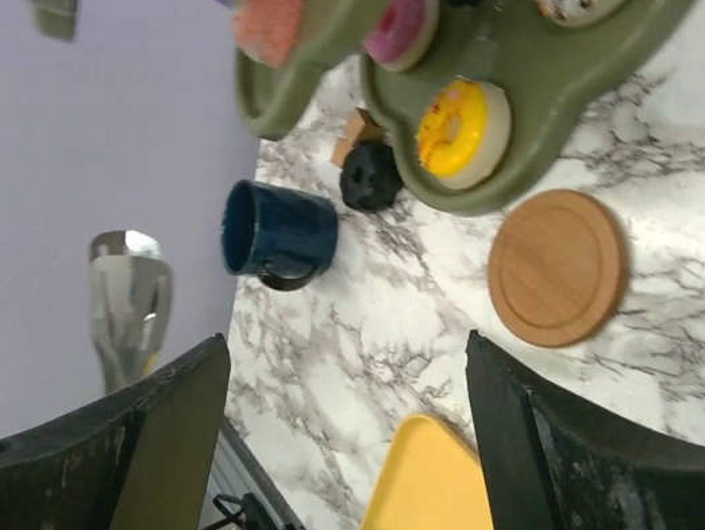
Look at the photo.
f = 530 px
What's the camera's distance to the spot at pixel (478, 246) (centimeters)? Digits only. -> 35.4
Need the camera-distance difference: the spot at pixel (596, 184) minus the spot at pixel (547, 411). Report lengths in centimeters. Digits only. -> 19.7
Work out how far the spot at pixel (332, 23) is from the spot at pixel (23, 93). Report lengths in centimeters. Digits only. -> 51.5
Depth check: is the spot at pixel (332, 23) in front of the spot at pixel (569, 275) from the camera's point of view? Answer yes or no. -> Yes.
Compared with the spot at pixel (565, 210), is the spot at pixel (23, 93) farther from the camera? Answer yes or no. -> Yes.
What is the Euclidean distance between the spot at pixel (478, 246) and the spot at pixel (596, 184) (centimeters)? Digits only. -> 9.0
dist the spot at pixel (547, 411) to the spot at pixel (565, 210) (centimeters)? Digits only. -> 22.8
